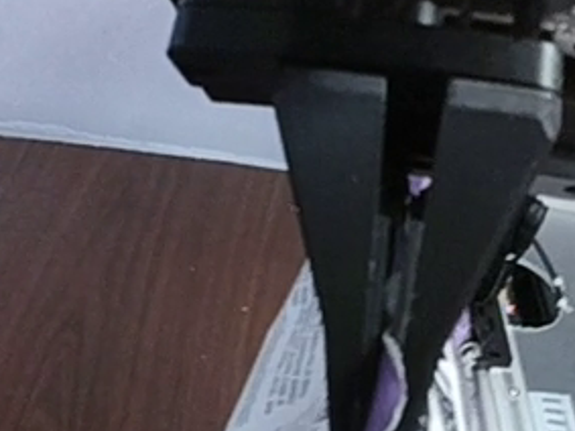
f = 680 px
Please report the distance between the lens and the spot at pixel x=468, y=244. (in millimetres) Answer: Approximately 113mm.
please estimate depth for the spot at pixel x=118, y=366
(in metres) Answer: About 0.492m from the camera.
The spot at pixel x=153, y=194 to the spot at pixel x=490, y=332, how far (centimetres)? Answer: I get 34.3cm.
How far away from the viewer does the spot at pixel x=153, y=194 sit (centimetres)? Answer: It's 66.3cm away.
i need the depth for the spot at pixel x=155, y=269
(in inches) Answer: Somewhere near 22.8in.
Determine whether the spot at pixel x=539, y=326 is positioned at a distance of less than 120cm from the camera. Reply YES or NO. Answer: YES
